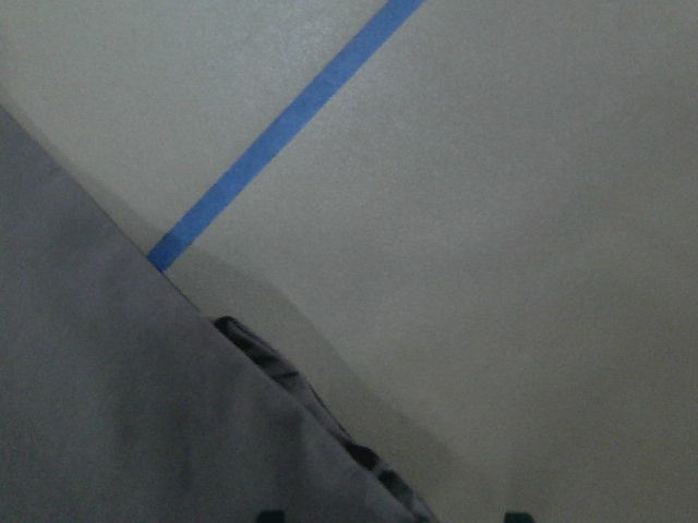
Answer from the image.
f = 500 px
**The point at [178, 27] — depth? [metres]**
0.202 metres

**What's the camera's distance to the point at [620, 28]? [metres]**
0.164 metres

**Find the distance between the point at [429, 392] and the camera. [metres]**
0.163 metres

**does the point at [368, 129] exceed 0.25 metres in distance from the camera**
no

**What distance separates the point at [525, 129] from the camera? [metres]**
0.166 metres

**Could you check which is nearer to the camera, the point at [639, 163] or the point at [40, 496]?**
the point at [639, 163]

